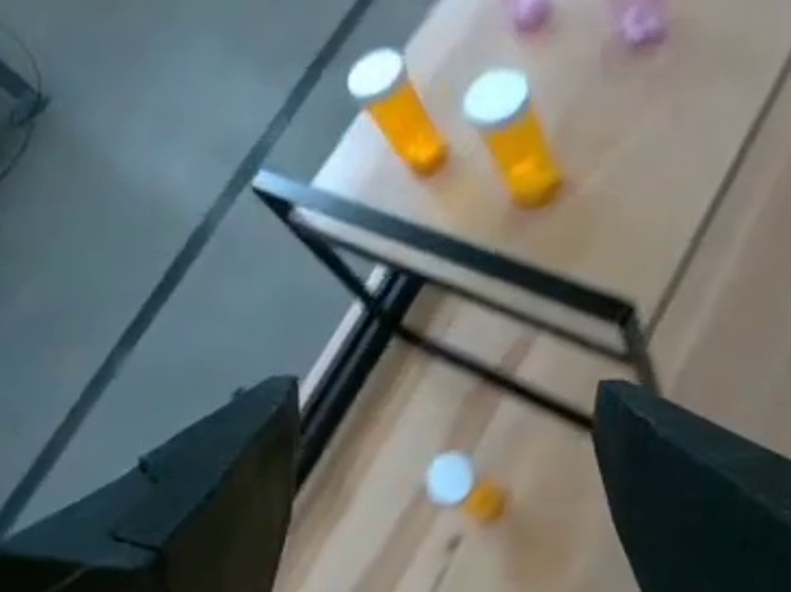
If a tool must reach the white cap at [500, 91] from the side not facing the pink bottle at [638, 11], is that right or left, from the camera's view? -> Left.
For someone standing opposite the camera and facing it, is the white cap at [500, 91] to their left or right of the pink bottle at [638, 11]? -> Right.
